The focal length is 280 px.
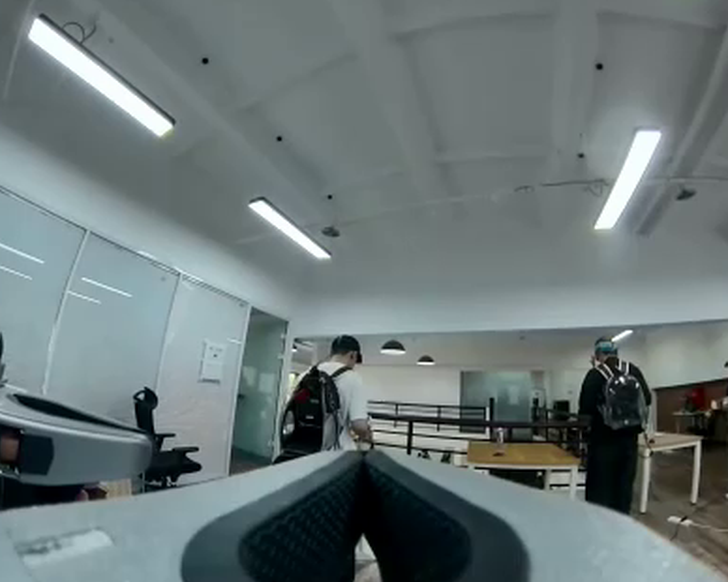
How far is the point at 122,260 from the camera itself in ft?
7.402

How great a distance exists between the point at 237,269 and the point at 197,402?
175.2 centimetres

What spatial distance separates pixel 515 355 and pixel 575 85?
5536 millimetres

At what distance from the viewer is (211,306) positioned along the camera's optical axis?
3.154 m

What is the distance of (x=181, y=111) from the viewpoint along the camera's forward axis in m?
2.208

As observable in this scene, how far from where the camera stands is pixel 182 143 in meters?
2.546

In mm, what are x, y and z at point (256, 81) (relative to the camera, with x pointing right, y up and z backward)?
(-934, 1831, -2073)

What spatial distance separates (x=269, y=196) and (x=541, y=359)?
20.809 ft

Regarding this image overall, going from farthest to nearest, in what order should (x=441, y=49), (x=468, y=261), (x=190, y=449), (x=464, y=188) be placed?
1. (x=468, y=261)
2. (x=464, y=188)
3. (x=190, y=449)
4. (x=441, y=49)

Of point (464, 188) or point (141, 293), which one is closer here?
point (141, 293)

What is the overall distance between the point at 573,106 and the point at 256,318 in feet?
15.022

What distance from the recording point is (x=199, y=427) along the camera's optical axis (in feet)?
9.164

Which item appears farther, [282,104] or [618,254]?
[618,254]

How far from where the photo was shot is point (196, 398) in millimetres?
2822

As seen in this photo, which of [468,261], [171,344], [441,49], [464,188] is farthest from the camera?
[468,261]

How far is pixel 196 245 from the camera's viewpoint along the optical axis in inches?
119.67

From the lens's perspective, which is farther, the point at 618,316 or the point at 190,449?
the point at 618,316

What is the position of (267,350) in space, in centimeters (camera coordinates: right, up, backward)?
(-148.7, -90.1, -413.9)

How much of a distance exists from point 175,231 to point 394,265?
300.4 centimetres

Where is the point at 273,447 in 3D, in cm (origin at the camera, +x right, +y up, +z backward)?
(-137.6, -234.5, -376.9)

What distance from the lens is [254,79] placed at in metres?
2.055

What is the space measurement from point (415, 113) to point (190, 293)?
299.2 cm

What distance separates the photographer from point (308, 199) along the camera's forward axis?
3.410m
